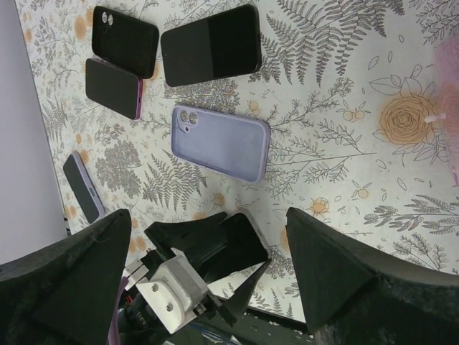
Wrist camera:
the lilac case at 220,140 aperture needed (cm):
7.6
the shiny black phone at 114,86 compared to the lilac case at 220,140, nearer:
lilac case
